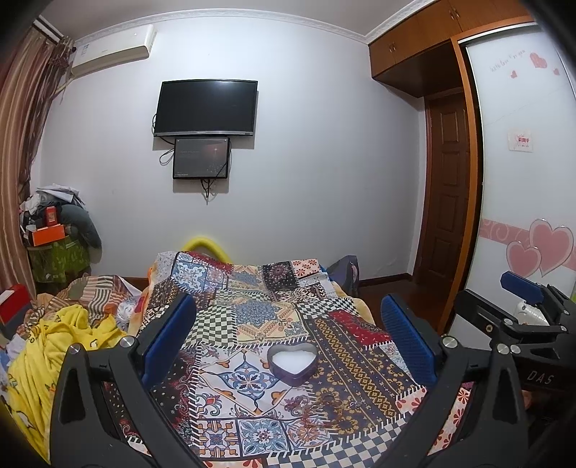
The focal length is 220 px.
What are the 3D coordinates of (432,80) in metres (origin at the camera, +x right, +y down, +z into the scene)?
(1.299, -1.370, 1.333)

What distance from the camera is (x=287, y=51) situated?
1398 mm

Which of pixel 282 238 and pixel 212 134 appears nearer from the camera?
pixel 212 134

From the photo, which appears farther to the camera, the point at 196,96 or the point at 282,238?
the point at 282,238

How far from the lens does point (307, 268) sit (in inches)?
39.62

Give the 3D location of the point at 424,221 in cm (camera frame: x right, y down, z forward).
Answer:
(139.3, -10.7, 197.0)

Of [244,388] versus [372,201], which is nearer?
[244,388]

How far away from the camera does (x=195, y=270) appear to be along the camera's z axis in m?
0.786

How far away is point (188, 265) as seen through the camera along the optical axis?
2.573ft

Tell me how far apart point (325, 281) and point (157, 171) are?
53.51 inches

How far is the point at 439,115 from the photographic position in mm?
1606

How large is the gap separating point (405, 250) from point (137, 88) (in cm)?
296.1

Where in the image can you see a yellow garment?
(53, 345)

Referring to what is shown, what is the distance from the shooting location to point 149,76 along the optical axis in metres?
1.153

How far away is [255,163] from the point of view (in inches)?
61.23

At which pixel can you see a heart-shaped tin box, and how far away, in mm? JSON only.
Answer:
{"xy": [292, 364], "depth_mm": 368}

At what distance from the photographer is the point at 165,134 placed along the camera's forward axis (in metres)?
1.261

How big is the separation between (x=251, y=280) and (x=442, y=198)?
6.156ft

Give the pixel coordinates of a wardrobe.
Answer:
(522, 162)

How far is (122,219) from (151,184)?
36.8 cm

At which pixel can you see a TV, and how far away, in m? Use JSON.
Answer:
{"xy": [205, 108], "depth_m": 1.299}

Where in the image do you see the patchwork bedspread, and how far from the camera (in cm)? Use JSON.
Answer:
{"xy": [251, 316], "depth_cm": 53.8}
